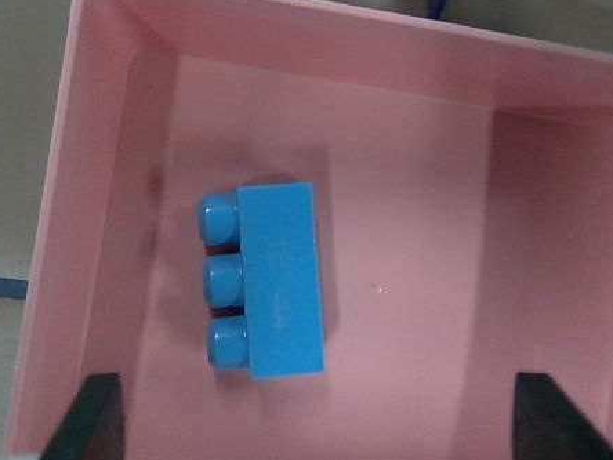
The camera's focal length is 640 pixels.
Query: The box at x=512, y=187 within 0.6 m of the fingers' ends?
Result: yes
